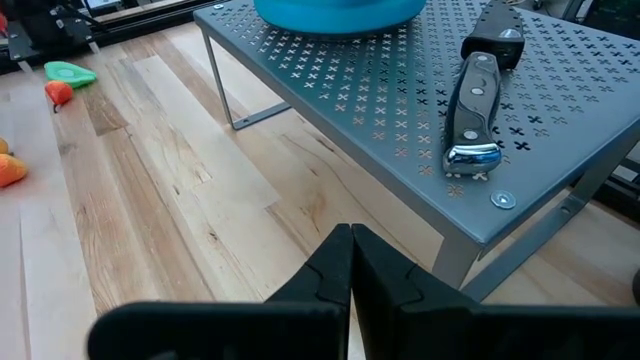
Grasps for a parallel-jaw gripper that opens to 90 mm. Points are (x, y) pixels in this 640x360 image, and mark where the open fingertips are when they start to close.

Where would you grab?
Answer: [[425, 105], [520, 118]]

